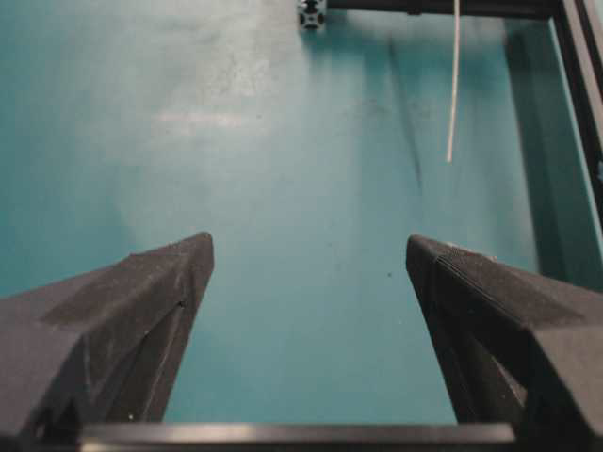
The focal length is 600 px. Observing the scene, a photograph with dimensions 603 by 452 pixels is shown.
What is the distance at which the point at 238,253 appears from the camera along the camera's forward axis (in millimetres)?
312

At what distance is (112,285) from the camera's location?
0.387 ft

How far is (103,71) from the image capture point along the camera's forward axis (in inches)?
15.76

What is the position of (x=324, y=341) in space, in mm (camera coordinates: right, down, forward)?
(16, 56, 282)

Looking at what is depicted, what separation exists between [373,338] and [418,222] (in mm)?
72

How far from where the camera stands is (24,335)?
0.294 feet

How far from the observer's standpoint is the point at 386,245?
0.312 metres

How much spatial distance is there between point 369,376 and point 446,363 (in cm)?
14.2

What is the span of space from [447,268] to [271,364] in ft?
0.539

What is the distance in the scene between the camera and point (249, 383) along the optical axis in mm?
272

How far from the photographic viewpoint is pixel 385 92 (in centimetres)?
37.8

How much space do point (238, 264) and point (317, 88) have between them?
0.448ft

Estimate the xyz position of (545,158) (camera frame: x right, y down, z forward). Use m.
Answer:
(0.145, -0.036, 0.342)

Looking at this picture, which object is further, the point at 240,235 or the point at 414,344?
the point at 240,235

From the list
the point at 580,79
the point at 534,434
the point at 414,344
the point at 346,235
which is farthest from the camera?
the point at 580,79

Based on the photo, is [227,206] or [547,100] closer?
[227,206]

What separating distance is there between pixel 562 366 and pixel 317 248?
22.7cm

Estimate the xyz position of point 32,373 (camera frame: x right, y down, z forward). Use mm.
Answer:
(-35, 21, 82)

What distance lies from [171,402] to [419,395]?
0.111m

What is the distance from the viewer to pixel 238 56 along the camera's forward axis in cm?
40.4

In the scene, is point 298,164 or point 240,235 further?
point 298,164

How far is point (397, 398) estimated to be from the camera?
266mm

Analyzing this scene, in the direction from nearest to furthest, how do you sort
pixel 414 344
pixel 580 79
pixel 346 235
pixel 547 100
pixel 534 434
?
pixel 534 434 < pixel 414 344 < pixel 346 235 < pixel 580 79 < pixel 547 100
